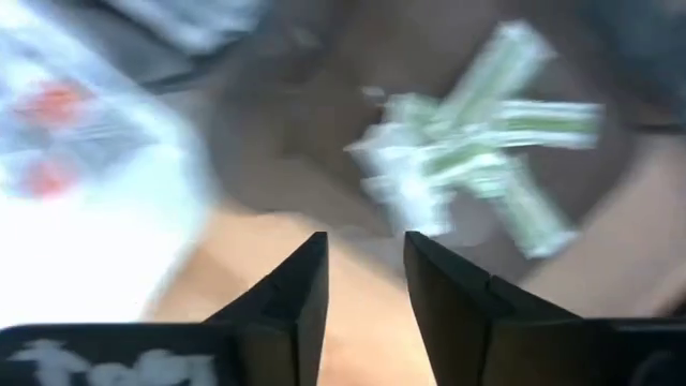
The camera sees the surface at (665,47) at a depth of sixteen centimetres.
The vector from the surface at (205,220) to the surface at (287,79) has a length of nine centimetres.
Taking depth into account, the surface at (398,56) and the surface at (665,47) are thirteen centimetres apart.
The surface at (133,309) sits twenty centimetres from the camera.
distance from the surface at (133,309) to the surface at (208,88) is roughly fourteen centimetres
Seen from the camera, the surface at (208,88) lies at a depth of seventeen centimetres.
The surface at (205,220) is at a depth of nineteen centimetres.
